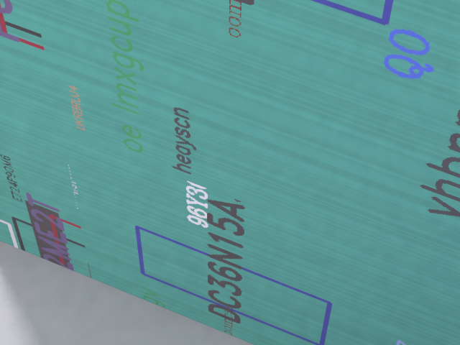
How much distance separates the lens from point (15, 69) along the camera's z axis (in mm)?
357

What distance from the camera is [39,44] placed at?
339mm

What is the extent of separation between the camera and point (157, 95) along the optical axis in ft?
1.098

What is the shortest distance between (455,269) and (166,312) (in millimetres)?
154

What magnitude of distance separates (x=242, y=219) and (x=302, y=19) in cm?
11.0

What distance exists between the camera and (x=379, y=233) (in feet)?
1.132

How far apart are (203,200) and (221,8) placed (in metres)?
0.101

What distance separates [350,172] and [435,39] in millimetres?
69

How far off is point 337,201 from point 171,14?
8.1 centimetres

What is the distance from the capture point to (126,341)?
455 millimetres

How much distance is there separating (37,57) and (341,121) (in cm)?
9.9

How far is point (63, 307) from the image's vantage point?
46.3cm

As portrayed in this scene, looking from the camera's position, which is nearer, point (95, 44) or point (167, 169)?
point (95, 44)

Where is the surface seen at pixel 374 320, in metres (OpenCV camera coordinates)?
(0.050, 0.052, 0.393)

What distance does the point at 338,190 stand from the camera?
335 mm

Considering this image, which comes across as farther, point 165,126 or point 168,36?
point 165,126

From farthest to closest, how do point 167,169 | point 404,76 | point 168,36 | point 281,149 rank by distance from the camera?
point 167,169, point 281,149, point 168,36, point 404,76

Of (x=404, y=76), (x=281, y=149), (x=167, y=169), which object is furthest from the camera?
(x=167, y=169)

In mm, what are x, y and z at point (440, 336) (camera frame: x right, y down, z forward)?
(71, 55, 382)

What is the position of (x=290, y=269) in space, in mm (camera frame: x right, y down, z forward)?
(21, 33, 388)

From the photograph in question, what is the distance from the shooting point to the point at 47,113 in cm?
37.2

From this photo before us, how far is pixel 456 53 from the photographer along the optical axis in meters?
0.265

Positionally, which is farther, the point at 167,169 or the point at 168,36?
the point at 167,169
